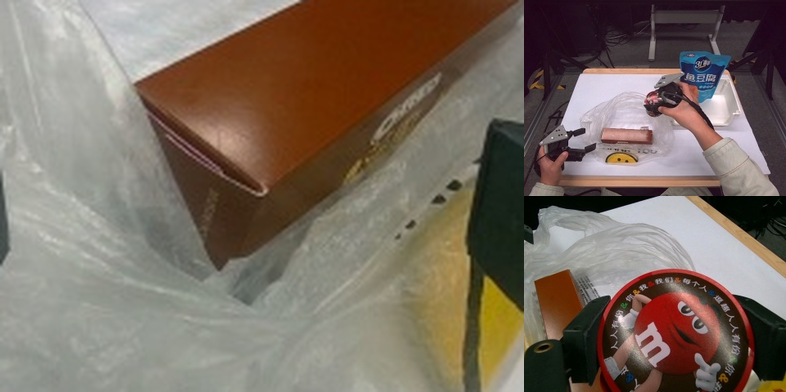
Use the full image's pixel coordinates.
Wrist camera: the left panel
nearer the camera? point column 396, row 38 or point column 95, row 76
Point column 95, row 76
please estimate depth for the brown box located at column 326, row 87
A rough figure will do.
~17 cm
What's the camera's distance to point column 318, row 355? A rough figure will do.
~16 cm
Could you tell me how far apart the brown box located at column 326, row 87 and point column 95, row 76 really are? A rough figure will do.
~6 cm
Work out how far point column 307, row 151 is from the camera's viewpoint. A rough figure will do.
~15 cm
